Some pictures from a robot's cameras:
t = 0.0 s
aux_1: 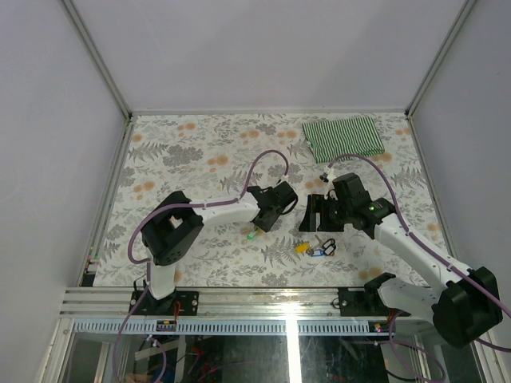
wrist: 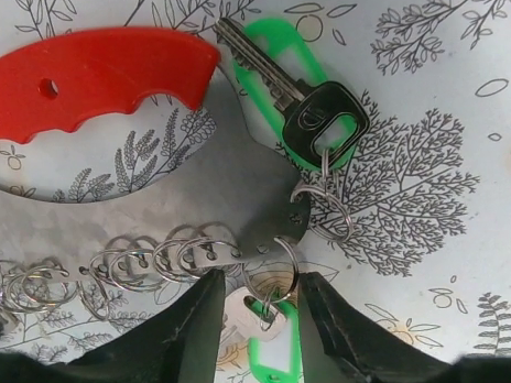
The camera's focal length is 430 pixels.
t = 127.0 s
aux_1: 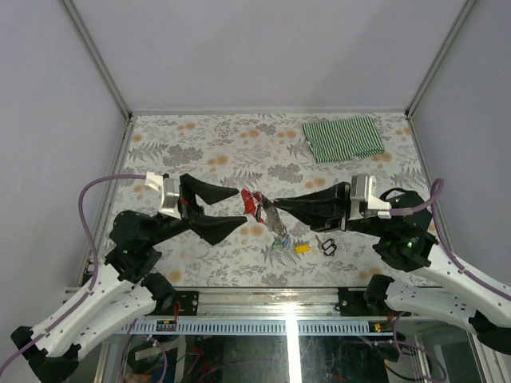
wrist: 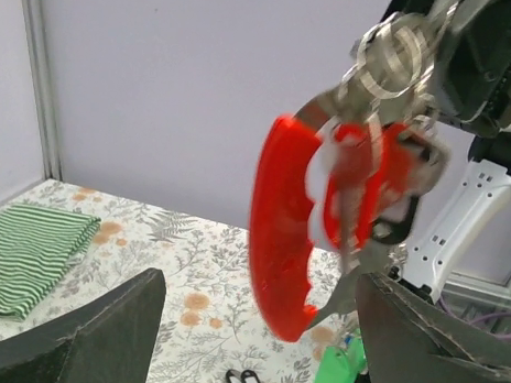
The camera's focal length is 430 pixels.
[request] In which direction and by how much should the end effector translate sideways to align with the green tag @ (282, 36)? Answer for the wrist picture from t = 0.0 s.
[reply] Right: 0.8 centimetres
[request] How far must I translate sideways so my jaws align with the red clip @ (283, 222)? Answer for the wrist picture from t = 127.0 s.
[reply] Right: 0.9 centimetres
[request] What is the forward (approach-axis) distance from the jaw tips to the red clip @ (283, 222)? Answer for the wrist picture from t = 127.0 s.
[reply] 1.2 centimetres
